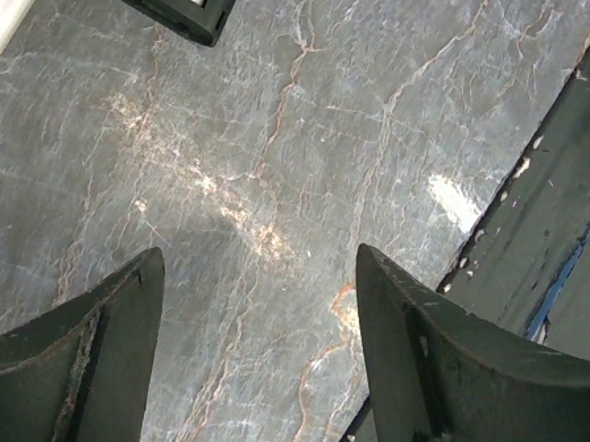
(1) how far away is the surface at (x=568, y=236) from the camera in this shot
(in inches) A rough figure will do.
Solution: 11
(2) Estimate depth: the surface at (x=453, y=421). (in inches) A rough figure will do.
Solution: 3
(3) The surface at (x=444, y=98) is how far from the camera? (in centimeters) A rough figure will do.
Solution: 23
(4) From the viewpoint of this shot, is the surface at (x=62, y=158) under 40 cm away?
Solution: Yes
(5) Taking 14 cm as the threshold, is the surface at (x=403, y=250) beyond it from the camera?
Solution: Yes
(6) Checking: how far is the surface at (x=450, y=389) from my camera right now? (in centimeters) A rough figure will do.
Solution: 8
